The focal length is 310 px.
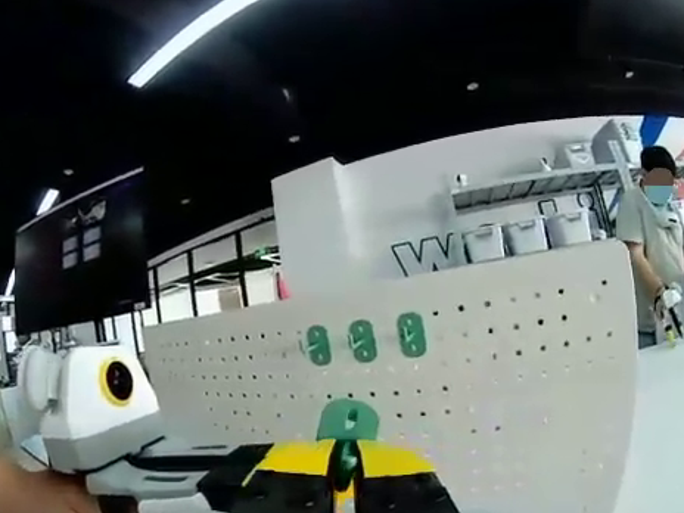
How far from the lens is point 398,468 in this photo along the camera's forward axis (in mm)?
77

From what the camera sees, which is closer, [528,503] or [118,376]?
[118,376]

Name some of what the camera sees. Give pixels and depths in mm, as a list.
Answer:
- green hook assembly (348, 422): 114 mm
- white pegboard mounting plate (515, 373): 253 mm

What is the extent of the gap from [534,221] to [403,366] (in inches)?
83.08

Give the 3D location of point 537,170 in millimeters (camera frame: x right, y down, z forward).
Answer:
(1774, -842, 2389)

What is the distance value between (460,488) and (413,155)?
296.1 centimetres

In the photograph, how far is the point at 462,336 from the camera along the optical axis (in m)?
0.277

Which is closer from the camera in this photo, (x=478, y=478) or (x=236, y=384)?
(x=478, y=478)

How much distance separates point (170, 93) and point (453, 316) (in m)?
2.516

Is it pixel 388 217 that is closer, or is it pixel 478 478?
pixel 478 478

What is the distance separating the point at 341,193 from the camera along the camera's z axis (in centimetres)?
292.7

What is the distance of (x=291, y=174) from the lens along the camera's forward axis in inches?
123.62

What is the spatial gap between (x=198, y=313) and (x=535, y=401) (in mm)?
4841

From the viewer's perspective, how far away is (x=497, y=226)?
2.008 m

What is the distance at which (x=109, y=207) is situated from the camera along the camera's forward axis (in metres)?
0.621

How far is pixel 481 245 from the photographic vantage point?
204.8 centimetres

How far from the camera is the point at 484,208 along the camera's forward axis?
8.458 feet

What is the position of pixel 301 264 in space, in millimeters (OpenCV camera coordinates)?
(-384, 75, 2959)
